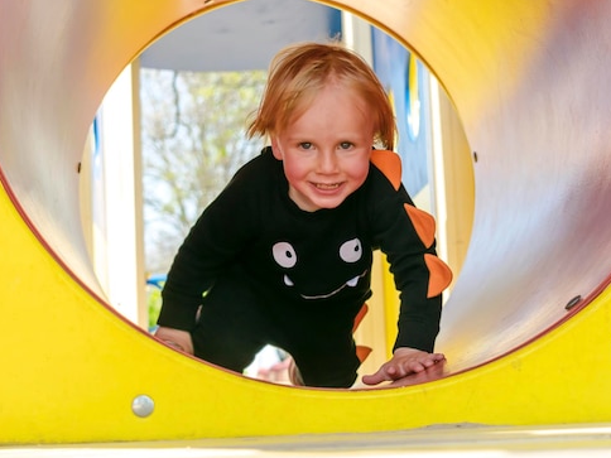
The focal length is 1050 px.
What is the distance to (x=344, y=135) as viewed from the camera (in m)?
1.81

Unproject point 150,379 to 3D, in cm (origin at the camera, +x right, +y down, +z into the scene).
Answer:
(-16, 16, 112)

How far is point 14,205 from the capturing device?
113cm

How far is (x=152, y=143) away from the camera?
10.9 metres

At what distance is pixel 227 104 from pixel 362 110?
916cm

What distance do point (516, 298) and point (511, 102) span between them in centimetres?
52

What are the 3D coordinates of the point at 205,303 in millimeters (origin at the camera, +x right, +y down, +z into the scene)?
(-198, 147, 2077)

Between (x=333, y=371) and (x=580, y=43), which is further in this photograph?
(x=333, y=371)

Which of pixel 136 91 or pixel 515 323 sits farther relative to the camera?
pixel 136 91

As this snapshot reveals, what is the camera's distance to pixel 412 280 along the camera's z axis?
5.84 feet

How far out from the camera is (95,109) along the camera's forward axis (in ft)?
6.97

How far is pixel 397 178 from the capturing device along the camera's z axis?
6.26 ft

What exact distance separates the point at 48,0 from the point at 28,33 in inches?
3.6

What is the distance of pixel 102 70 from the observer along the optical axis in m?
2.06

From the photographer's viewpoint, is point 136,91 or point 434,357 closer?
point 434,357

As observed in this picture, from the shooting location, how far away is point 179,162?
1090cm

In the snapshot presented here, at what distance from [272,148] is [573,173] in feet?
1.80

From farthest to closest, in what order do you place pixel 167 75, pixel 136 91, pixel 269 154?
1. pixel 167 75
2. pixel 136 91
3. pixel 269 154

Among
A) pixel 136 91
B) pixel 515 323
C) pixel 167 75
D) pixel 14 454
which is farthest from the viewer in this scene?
pixel 167 75

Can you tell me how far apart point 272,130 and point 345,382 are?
0.57 m

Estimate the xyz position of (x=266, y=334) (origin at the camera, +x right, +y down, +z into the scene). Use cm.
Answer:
(-8, 21, 208)

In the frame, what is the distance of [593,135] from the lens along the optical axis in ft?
5.64

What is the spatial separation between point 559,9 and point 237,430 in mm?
1023
